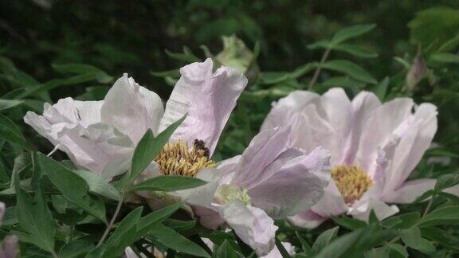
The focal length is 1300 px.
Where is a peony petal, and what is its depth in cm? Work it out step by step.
Position in the image: (203, 102)
Edges: (176, 139), (225, 67)
Apparent size = √((225 − 176)² + (139 − 67)²) = 87 px
True size ≈ 6.3 cm
Distance from the camera = focal length × true size ÷ apparent size = 1300 × 6.3 ÷ 87 = 94.1 cm
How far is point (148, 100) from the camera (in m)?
0.914
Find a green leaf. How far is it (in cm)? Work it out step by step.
Position in the image: (167, 183)
Edges: (129, 188), (205, 181)
Apparent size = √((205 − 129)² + (188 − 181)²) = 76 px
True size ≈ 4.7 cm
Distance from the camera = focal length × true size ÷ apparent size = 1300 × 4.7 ÷ 76 = 80.4 cm
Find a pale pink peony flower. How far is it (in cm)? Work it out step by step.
Position in the image: (137, 115)
Edges: (40, 134), (245, 84)
Apparent size = √((245 − 40)² + (134 − 84)²) = 211 px
True size ≈ 14.5 cm
Distance from the camera = focal length × true size ÷ apparent size = 1300 × 14.5 ÷ 211 = 89.3 cm
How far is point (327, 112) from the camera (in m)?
1.204
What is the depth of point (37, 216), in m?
0.783
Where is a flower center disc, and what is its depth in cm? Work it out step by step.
Position in the image: (183, 158)
Edges: (154, 160), (212, 160)
Apparent size = 212 − 154 = 58 px
True size ≈ 4.0 cm
Distance from the camera = focal length × true size ÷ apparent size = 1300 × 4.0 ÷ 58 = 89.7 cm
